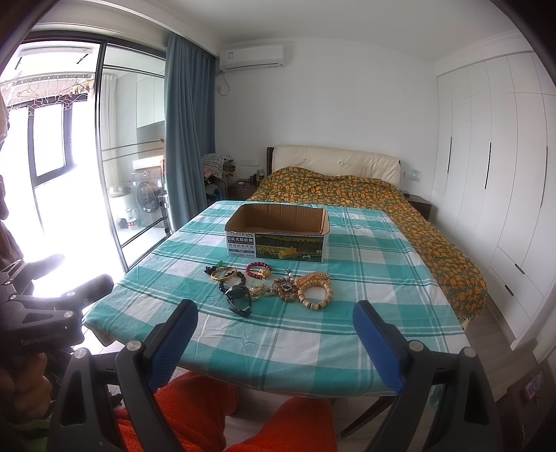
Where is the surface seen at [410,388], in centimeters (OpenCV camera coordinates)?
(5.1, 5.6, 5.4)

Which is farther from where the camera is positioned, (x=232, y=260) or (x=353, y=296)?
(x=232, y=260)

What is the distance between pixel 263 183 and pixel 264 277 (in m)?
2.10

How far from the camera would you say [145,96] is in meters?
2.05

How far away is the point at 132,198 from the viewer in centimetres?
252.4

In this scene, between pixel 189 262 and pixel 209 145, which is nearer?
pixel 189 262

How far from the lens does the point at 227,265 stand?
1.867ft

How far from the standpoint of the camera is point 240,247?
0.59m

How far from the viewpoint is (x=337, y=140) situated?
95.58 inches

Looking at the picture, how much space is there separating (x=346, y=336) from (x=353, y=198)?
2.01 m

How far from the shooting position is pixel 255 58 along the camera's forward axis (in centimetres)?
194.0

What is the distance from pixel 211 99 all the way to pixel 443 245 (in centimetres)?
307.6

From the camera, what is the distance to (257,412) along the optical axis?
0.72 metres

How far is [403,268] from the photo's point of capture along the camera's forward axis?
1.753 ft

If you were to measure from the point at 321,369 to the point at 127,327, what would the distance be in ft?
1.27

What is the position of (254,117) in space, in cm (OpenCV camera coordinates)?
(-26.3, -163.1, 248.9)

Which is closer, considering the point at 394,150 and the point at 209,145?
the point at 394,150

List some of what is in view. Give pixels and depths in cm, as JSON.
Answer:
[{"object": "orange-patterned cover", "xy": [348, 191], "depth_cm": 221.6}, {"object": "blue curtain", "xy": [189, 129], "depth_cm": 184.4}]
